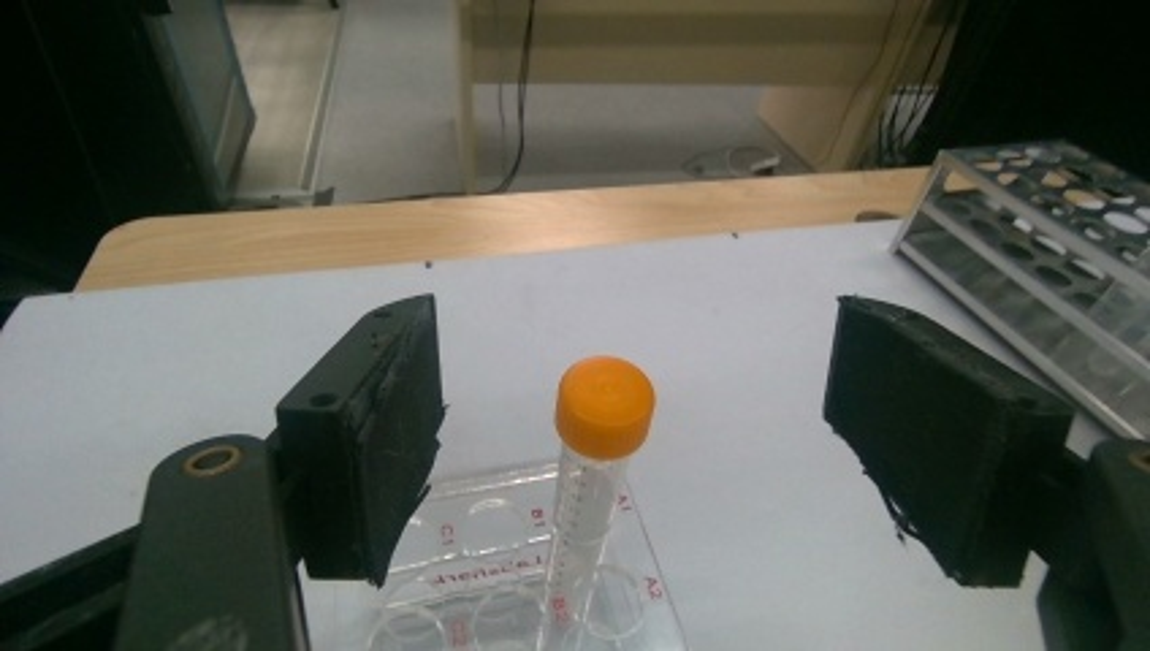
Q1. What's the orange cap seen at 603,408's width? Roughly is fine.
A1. 20 millimeters

